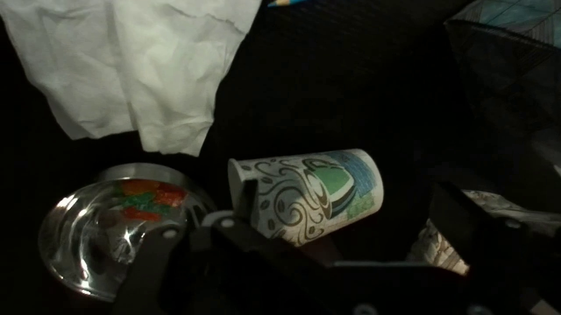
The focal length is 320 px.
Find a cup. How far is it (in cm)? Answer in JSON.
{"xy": [320, 188], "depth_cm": 23.5}
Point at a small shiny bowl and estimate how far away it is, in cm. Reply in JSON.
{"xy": [143, 198], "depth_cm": 26.8}
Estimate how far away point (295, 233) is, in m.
0.22
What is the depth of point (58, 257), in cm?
21.6
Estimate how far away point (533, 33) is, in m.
0.20
